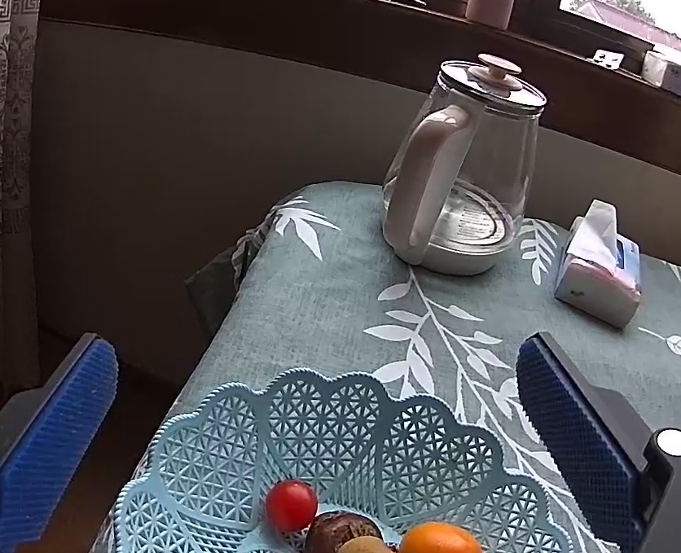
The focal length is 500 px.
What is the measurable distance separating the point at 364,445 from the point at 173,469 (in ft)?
0.374

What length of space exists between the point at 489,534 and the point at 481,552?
0.025 metres

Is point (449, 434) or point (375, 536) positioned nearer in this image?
point (375, 536)

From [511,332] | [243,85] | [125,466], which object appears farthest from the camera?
[125,466]

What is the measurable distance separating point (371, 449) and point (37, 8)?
0.811 meters

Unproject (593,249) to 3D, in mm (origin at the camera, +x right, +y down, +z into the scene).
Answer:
(273, -21, 493)

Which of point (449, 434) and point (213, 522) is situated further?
point (449, 434)

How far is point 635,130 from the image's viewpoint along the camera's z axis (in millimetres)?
640

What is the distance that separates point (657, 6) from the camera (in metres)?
0.664

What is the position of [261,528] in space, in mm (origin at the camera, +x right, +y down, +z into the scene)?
(-39, 134, 239)

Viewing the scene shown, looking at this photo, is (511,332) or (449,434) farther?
(511,332)

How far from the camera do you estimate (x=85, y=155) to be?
0.815m

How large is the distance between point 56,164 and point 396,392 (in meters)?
0.814

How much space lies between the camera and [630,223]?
0.714 meters

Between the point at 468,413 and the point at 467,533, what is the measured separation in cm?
12.2

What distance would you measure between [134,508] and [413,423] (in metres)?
0.163

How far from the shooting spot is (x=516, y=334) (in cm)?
42.9

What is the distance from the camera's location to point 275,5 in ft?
2.087

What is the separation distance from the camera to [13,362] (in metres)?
0.902

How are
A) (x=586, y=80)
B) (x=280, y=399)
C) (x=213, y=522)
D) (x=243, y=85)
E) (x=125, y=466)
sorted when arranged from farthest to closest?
(x=125, y=466)
(x=243, y=85)
(x=586, y=80)
(x=280, y=399)
(x=213, y=522)

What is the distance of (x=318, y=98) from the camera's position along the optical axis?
69.9 centimetres

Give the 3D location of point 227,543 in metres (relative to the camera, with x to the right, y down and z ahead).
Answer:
(-0.054, 0.137, 0.223)

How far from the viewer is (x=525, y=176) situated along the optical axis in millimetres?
470
